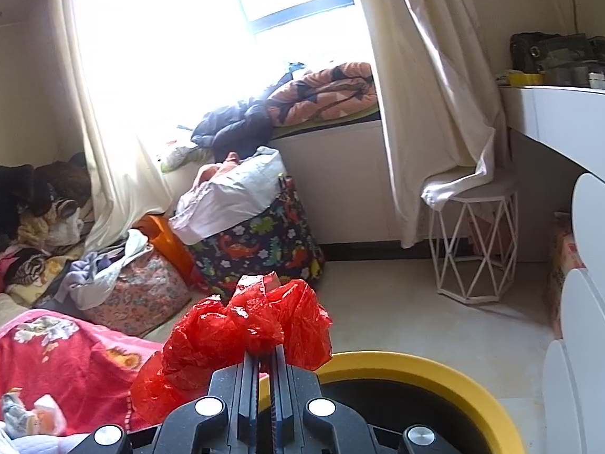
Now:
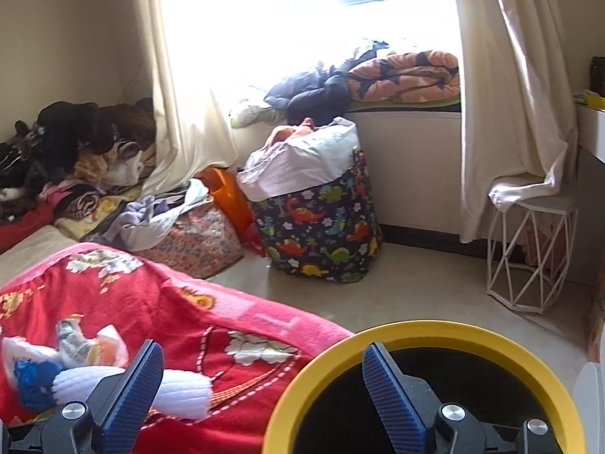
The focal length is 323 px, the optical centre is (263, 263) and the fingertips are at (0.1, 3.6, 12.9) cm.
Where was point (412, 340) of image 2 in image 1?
[328, 375]
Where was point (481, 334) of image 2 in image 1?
[393, 358]
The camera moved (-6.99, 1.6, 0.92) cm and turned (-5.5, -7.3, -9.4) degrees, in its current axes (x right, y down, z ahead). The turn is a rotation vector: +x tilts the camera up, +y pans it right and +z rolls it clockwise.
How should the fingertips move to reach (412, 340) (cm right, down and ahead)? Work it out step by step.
Match in image 1: (328, 375)
Lens distortion: too large to triangulate
Estimated depth ≈ 28.5 cm
Right of the camera ≈ 14.5 cm
Down from the camera ≈ 7.5 cm
Offset = (right, down, depth) − fingertips = (14.5, 7.5, 28.5) − (0.1, 3.6, 12.9) = (14.4, 3.9, 15.6) cm
Would the fingertips close on that exact spot? no
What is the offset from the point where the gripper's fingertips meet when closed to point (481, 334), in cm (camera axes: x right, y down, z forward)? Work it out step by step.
Match in image 1: (393, 358)
Lens distortion: too large to triangulate
Estimated depth ≈ 26.0 cm
Right of the camera ≈ 21.5 cm
Down from the camera ≈ 7.0 cm
Offset = (right, down, depth) − fingertips = (21.5, 7.0, 26.0) − (0.1, 3.6, 12.9) = (21.4, 3.4, 13.1) cm
Would the fingertips close on that exact spot? no
